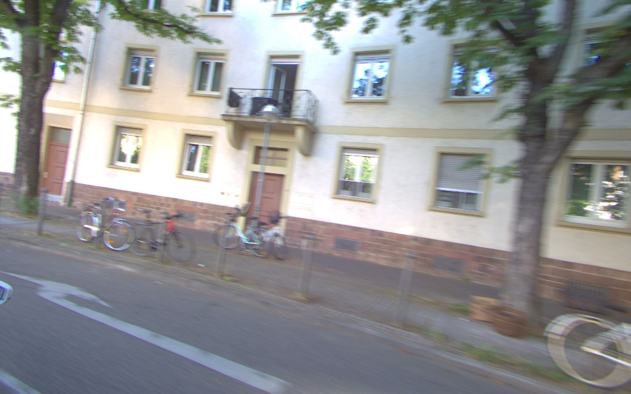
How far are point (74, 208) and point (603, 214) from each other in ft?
56.5

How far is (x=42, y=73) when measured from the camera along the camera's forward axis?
9116 mm

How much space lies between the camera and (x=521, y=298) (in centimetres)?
521

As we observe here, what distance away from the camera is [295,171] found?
11.1 meters

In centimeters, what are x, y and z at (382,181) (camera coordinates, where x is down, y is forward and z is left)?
(-72, 997, -202)

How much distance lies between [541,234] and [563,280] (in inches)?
140

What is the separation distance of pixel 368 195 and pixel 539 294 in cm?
567

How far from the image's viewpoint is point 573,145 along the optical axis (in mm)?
4815

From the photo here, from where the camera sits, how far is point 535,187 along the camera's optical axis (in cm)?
521

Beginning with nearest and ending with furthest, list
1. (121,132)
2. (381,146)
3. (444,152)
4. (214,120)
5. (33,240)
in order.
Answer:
(33,240), (444,152), (381,146), (214,120), (121,132)

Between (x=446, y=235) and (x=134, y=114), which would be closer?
(x=446, y=235)

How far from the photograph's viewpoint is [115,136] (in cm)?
1288

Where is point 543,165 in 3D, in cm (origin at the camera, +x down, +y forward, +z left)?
(-60, 511, -357)

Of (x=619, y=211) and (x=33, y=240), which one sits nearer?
(x=33, y=240)

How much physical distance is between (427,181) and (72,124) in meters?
14.1

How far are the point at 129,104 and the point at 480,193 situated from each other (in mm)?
12964

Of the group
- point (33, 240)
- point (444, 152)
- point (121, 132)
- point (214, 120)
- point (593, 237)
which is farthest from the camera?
point (121, 132)

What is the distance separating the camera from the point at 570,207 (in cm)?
817

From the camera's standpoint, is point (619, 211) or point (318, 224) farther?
point (318, 224)

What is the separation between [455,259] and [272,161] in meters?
6.70

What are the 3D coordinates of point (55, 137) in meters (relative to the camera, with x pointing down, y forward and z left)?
(-2.85, 14.08, 11.36)

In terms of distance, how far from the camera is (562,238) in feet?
25.4

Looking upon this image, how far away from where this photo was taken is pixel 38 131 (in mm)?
9352
